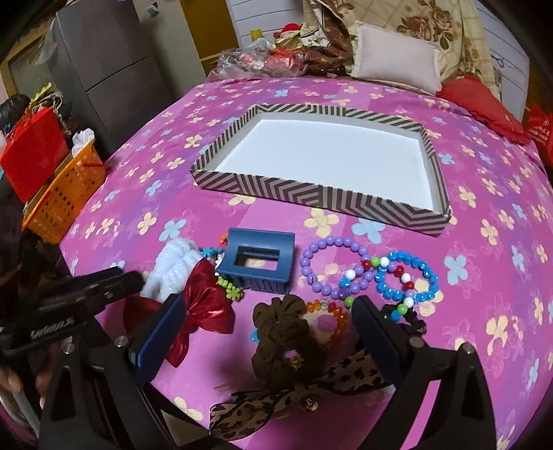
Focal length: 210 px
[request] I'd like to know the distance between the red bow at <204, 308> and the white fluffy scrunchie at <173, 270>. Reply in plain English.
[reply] Looks like 1.9 inches.
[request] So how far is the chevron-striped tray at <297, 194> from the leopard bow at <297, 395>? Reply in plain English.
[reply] My estimate is 7.7 inches.
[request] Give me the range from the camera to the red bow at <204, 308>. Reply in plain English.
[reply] Looks like 7.1 inches.
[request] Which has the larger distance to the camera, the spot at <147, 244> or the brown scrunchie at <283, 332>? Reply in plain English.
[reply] Probably the spot at <147, 244>.
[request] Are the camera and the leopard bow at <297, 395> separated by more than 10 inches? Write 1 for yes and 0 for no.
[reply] 0
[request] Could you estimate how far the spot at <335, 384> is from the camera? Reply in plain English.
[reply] The spot at <335, 384> sits about 4.5 inches away.
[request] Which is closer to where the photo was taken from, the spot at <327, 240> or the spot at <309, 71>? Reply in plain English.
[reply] The spot at <327, 240>.
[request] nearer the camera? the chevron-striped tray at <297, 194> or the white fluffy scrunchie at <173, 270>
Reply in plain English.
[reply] Pretty sure it's the white fluffy scrunchie.
